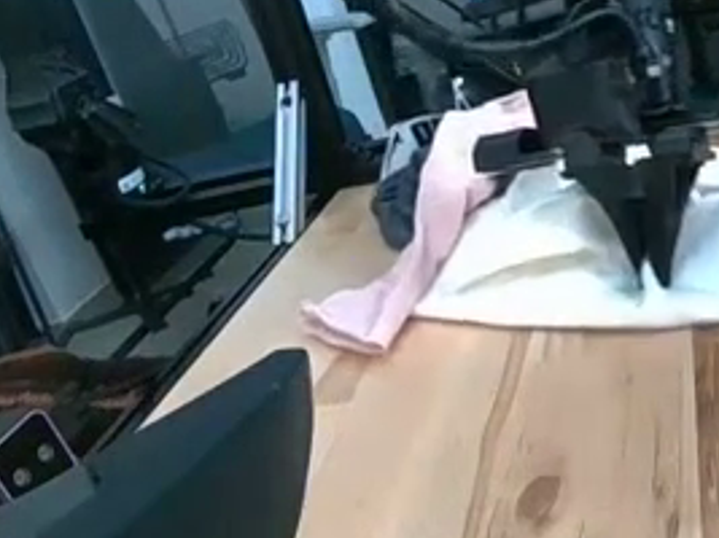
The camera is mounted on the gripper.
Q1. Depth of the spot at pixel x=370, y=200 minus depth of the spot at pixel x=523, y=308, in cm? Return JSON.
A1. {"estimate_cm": 27.4}

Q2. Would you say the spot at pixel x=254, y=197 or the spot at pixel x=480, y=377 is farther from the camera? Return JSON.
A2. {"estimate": "spot at pixel x=254, y=197"}

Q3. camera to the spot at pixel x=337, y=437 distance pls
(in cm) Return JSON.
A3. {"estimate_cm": 45.4}

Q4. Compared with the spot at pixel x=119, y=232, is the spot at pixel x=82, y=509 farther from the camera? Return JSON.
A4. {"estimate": false}

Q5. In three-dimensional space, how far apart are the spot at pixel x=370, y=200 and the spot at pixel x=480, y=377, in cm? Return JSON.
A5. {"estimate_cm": 33.7}

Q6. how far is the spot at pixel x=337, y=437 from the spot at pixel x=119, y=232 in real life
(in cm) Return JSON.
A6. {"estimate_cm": 53.0}

